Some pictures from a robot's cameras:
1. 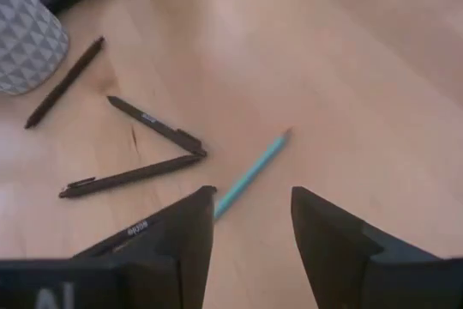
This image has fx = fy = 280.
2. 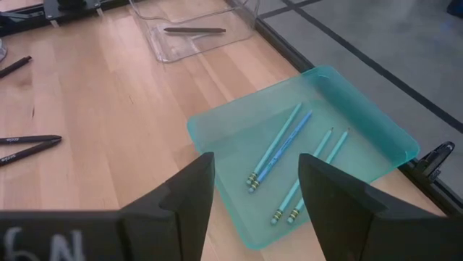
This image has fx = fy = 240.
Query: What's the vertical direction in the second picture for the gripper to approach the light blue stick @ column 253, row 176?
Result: down
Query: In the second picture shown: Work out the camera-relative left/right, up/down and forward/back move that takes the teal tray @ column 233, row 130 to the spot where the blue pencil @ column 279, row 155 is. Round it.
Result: right 7 centimetres; down 4 centimetres; back 3 centimetres
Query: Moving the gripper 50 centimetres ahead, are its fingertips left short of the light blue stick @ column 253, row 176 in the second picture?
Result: no
